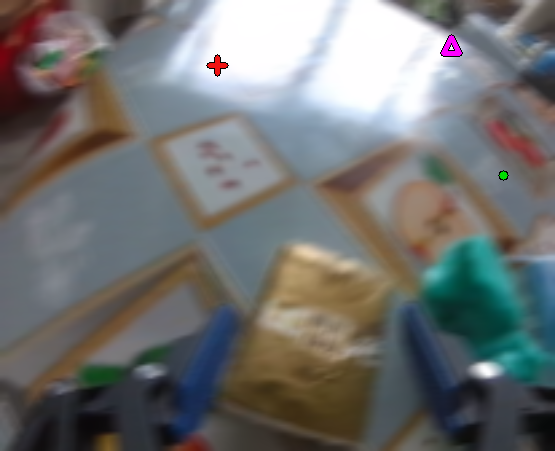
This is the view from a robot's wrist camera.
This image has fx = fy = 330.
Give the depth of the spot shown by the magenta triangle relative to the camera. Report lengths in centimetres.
Roughly 40.3 centimetres
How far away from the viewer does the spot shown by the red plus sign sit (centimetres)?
Roughly 24.5 centimetres
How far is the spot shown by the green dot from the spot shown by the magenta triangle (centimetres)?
Roughly 27.2 centimetres
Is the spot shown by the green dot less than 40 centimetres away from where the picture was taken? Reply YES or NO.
YES
